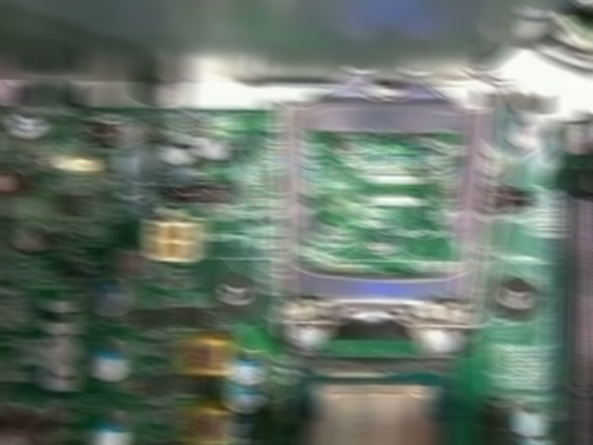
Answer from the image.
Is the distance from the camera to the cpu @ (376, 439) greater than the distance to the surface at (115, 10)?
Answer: yes
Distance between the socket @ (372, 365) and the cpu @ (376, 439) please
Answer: around 1.9 centimetres
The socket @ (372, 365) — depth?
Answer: around 16.6 centimetres
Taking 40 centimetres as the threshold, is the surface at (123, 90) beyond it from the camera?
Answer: no
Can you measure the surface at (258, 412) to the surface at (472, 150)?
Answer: around 8.3 centimetres
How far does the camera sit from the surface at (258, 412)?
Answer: around 15.8 centimetres
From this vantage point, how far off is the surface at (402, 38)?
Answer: around 11.9 centimetres
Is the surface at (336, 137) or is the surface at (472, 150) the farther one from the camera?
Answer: the surface at (336, 137)
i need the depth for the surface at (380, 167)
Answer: around 16.5 centimetres
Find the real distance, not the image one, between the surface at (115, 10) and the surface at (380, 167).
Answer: around 8.4 centimetres
